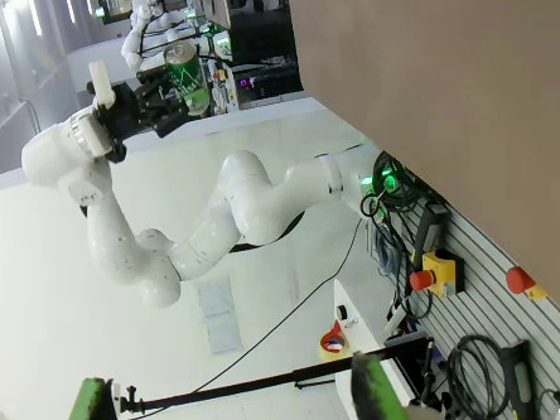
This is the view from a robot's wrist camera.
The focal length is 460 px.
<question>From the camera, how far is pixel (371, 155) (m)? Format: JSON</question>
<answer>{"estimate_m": 1.061}</answer>
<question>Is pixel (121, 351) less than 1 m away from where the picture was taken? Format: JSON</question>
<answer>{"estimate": false}</answer>
